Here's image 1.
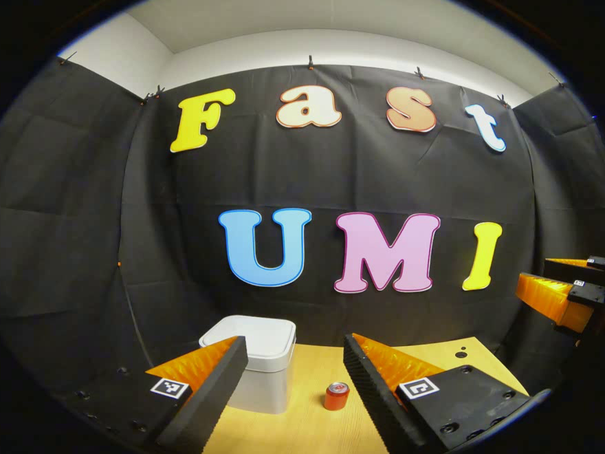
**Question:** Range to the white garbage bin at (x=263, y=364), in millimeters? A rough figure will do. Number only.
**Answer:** 362

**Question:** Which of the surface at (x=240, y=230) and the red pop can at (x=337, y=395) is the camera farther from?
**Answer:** surface at (x=240, y=230)

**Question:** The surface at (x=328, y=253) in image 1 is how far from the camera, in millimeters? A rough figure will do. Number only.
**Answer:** 737

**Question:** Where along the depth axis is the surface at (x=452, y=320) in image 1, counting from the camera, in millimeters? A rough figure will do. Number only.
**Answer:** 676

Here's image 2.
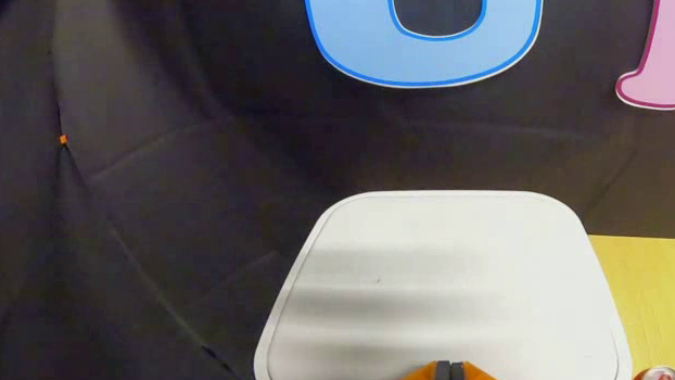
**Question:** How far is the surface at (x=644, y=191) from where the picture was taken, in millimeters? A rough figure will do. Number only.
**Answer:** 403

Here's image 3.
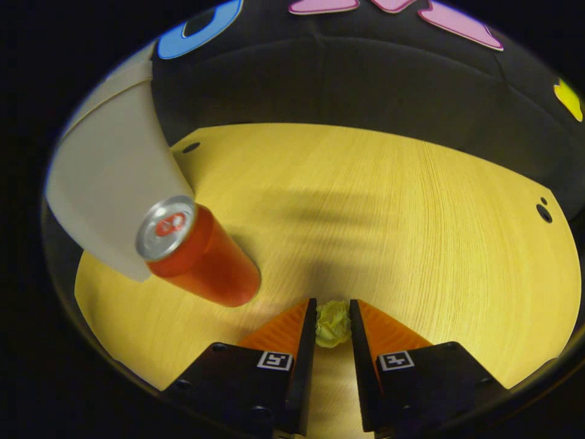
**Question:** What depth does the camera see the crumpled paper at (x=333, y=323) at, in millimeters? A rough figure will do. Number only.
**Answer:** 116

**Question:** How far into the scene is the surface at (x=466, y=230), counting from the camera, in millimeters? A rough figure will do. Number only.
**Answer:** 191

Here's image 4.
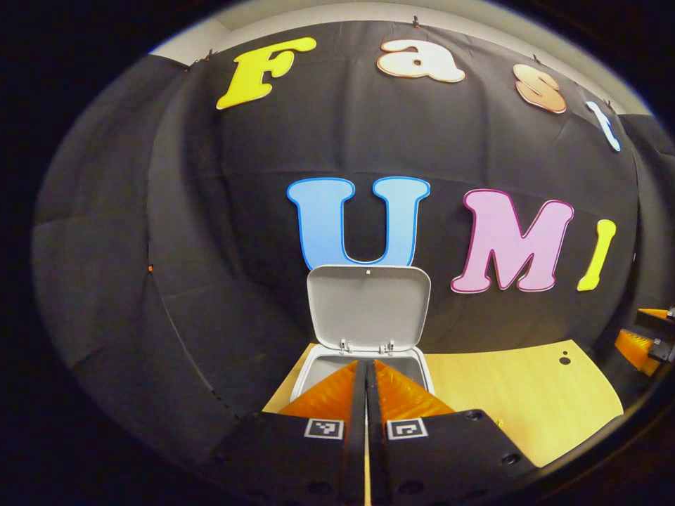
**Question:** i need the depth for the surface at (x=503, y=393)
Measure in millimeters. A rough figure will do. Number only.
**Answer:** 408

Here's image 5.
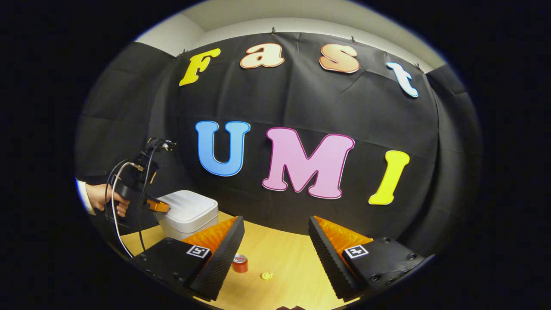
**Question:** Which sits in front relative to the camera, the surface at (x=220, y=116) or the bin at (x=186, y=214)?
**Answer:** bin at (x=186, y=214)

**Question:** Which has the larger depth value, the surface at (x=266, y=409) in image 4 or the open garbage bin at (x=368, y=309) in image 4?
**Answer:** surface at (x=266, y=409) in image 4

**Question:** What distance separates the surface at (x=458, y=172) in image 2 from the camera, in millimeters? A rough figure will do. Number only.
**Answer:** 518

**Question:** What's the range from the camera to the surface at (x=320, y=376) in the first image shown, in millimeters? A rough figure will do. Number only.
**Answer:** 595

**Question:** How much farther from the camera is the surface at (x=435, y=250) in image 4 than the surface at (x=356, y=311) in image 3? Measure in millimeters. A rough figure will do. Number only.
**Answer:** 394

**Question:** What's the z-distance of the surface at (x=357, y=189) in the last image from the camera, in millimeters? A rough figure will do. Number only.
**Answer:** 500

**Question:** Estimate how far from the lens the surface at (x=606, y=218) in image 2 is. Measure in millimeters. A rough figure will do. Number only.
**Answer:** 479

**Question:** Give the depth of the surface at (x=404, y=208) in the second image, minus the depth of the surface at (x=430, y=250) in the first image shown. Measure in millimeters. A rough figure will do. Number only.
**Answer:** -402

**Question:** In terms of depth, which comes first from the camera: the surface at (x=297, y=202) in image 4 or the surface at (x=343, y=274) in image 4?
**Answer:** surface at (x=343, y=274) in image 4

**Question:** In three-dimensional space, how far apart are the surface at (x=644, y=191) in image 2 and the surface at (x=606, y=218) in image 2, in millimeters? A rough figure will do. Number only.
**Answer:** 98

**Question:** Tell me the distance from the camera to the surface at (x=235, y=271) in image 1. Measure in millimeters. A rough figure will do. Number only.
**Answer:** 788

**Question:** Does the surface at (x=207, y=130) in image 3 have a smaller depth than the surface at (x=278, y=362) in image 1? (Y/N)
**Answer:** N

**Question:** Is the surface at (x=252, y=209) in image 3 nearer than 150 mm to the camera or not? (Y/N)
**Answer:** N

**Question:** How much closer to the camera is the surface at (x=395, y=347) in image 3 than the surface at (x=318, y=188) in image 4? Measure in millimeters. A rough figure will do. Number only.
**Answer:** 443

